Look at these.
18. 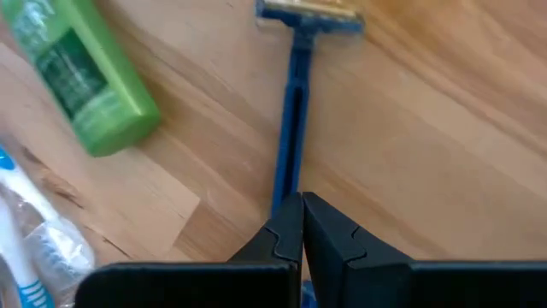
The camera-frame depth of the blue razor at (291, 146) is 0.113 m.
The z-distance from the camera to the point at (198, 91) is 0.122 m.
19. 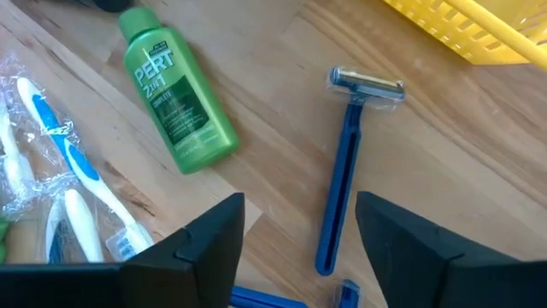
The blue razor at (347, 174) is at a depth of 0.151 m.
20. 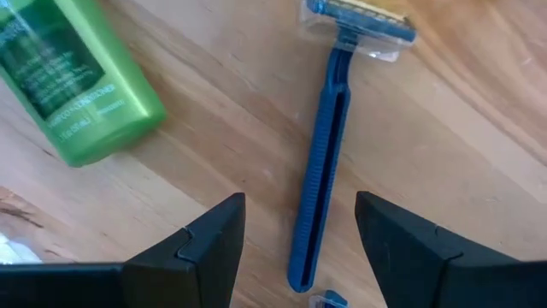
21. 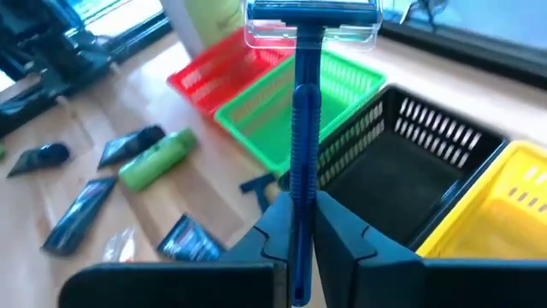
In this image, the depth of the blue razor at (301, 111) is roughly 0.090 m.
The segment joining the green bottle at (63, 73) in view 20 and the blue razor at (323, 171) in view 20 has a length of 0.090 m.
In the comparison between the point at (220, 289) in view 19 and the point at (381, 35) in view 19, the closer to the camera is the point at (220, 289) in view 19.
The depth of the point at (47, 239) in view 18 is 0.140 m.
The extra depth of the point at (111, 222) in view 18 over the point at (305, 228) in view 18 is 0.057 m.
